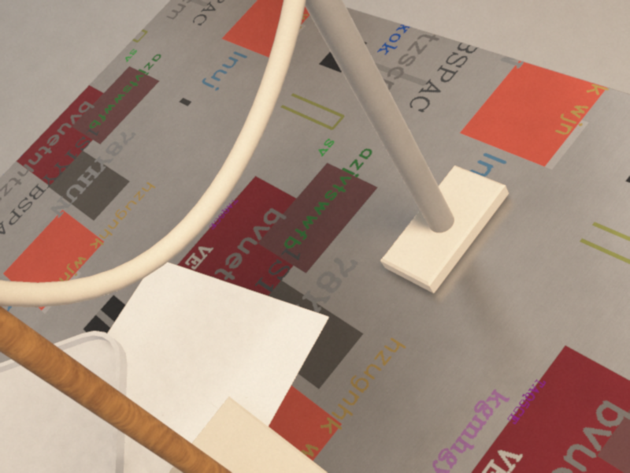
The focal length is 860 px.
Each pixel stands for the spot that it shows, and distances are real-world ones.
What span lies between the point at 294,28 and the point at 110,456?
39.5 cm

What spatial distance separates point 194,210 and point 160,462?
272 millimetres

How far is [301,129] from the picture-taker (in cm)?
83.2

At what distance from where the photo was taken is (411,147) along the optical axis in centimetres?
60.2

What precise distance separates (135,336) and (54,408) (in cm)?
9.3

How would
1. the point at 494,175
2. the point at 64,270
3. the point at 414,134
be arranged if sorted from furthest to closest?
the point at 64,270 → the point at 414,134 → the point at 494,175

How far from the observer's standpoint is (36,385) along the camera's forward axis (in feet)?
2.573

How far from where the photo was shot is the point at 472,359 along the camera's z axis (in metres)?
0.621

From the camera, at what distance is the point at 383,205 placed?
0.736 meters

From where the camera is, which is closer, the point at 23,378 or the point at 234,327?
the point at 234,327

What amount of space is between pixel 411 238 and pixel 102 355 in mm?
298

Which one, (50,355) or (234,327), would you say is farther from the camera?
(234,327)

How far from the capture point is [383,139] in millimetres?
593

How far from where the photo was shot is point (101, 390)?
19.28 inches

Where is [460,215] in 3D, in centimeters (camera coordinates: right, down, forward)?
(11.4, -1.6, 67.7)

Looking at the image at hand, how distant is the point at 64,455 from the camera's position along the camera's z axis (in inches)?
28.52

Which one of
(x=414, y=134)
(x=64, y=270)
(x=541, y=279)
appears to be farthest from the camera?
(x=64, y=270)

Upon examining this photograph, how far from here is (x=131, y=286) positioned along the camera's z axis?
31.85 inches

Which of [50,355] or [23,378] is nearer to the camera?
[50,355]

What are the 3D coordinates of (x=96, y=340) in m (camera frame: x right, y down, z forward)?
(-0.198, 0.095, 0.784)

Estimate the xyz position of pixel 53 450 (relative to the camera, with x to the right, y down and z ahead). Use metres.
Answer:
(-0.222, 0.181, 0.733)

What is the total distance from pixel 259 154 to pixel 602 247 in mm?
348

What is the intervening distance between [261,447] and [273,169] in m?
0.283
